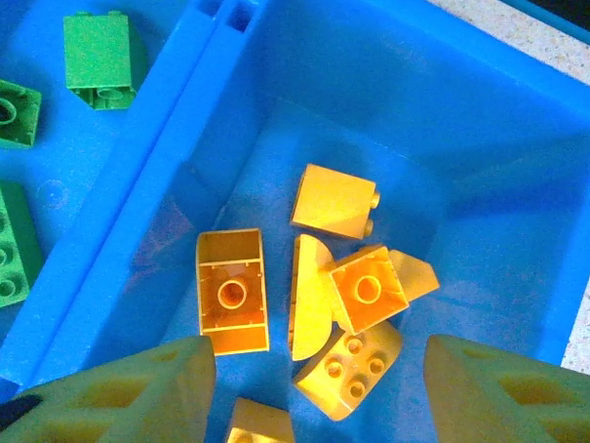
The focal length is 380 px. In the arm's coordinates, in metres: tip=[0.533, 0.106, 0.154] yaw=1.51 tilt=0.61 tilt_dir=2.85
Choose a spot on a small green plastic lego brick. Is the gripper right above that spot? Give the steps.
Small green plastic lego brick: pixel (104, 48)
Going straight down, the gripper lands at: (285, 305)
Offset right in the image ≈ -0.093 m
Offset up in the image ≈ 0.133 m
Image right, in the arm's axes = (cos(yaw), sin(yaw)) = (cos(1.51), sin(1.51)) = (0.061, 0.998)
Image up, in the arm's axes = (-sin(yaw), cos(yaw)) = (-0.998, 0.061)
Move = offset right * image right + offset up * image up = -0.093 * (0.061, 0.998) + 0.133 * (-0.998, 0.061) = (-0.138, -0.085) m
New position = tip + move = (0.533, 0.106) + (-0.138, -0.085) = (0.395, 0.021) m
Length of the move = sqrt((-0.138)^2 + (-0.085)^2) = 0.162 m
Lined up (within 0.02 m)? 0.162 >= 0.02, so no
